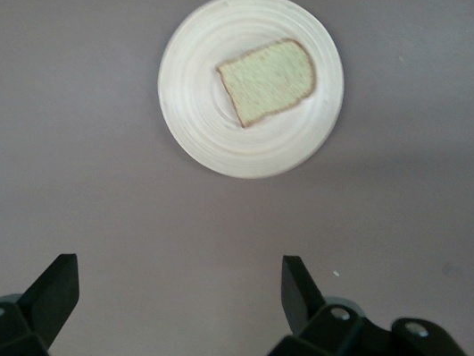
### With an aperture of 0.07 m, is the gripper too narrow for the toast?
a) No b) Yes
b

### relative to the toast, is the plate at (217, 143) down or up in the photo
a) down b) up
a

